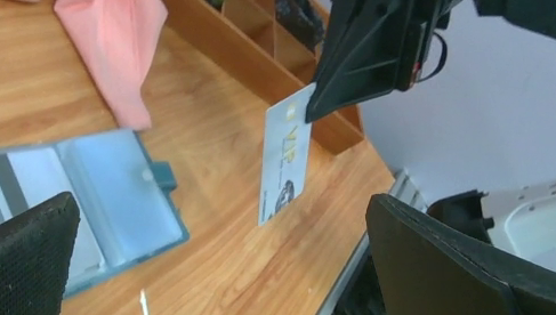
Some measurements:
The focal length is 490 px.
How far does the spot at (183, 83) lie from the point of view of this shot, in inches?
19 inches

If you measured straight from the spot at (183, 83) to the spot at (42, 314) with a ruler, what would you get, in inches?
16 inches

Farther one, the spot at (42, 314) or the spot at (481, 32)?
The spot at (481, 32)

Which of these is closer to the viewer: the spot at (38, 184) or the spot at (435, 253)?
The spot at (435, 253)

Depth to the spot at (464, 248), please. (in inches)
4 inches

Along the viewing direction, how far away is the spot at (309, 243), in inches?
21 inches

